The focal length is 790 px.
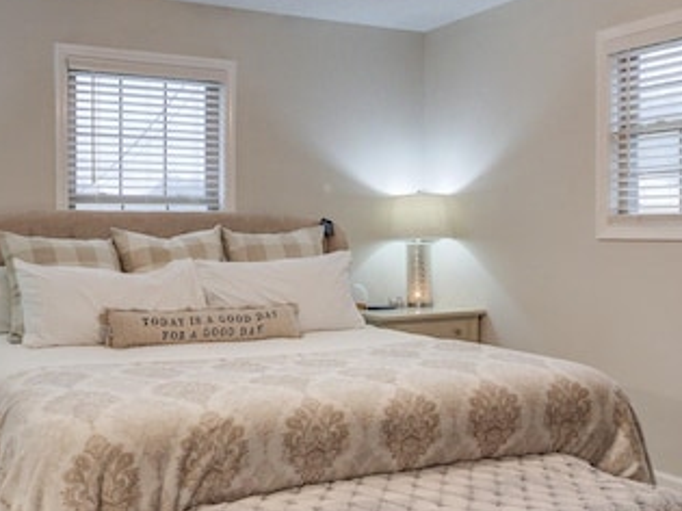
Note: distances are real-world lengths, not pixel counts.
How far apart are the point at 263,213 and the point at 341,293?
96 cm

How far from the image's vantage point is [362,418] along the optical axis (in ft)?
7.53

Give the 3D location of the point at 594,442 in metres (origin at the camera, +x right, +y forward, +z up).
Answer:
(0.82, 2.76, -0.62)

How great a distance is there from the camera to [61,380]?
2356 millimetres

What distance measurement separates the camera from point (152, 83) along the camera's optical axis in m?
4.37

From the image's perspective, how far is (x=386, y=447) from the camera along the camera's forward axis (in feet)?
7.63

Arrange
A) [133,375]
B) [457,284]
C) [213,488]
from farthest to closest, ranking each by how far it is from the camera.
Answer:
[457,284] → [133,375] → [213,488]

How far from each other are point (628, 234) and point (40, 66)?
10.1 ft

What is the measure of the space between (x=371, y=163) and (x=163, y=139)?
138cm

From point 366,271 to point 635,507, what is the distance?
2.95 metres

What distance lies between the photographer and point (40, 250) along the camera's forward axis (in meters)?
3.58

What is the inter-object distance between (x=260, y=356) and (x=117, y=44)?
2.19 m

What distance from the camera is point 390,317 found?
4.45m

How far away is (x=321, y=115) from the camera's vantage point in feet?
16.1

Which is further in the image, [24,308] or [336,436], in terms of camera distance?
[24,308]

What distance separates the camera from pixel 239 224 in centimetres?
442

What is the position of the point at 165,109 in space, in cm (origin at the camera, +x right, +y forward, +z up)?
(-100, 442, 83)

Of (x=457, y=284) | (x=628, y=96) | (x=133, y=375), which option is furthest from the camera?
(x=457, y=284)

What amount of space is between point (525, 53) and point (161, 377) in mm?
3050

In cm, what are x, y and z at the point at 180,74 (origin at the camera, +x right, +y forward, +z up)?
(-92, 442, 103)

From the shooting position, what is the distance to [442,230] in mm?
4932

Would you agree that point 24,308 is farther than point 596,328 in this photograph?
No
